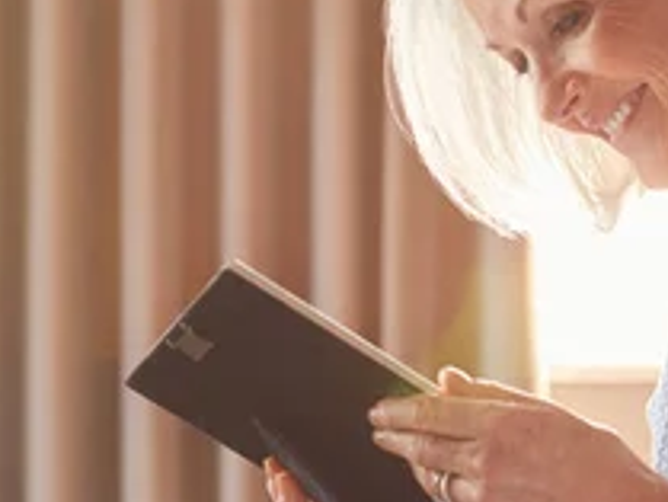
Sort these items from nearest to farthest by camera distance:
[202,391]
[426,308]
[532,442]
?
[532,442] < [202,391] < [426,308]

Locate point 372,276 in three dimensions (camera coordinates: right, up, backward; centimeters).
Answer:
(5, -4, -278)

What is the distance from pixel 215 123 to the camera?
9.24 ft

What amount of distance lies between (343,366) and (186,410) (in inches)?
5.9

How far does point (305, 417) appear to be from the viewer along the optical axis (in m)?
1.31

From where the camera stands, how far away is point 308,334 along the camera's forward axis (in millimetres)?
1272

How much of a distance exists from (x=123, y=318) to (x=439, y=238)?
1.48 ft

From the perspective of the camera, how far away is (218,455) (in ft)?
9.14

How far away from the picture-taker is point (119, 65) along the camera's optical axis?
9.26 ft

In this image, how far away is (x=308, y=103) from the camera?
110 inches

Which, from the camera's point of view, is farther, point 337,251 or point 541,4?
point 337,251

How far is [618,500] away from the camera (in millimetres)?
1048

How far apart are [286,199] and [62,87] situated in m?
0.34

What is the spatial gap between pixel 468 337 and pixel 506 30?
1407 mm

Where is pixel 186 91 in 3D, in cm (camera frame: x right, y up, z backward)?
(-20, 22, -279)

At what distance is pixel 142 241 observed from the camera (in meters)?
2.74

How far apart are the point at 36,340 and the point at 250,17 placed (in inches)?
21.0

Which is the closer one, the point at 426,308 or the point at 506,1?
the point at 506,1

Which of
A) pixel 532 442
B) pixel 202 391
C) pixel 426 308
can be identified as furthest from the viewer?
pixel 426 308

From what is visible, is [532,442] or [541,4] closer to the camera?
[532,442]

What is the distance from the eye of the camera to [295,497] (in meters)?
1.38

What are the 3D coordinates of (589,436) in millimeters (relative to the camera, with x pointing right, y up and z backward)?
(138, -101, -1057)

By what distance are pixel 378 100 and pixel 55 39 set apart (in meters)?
0.45
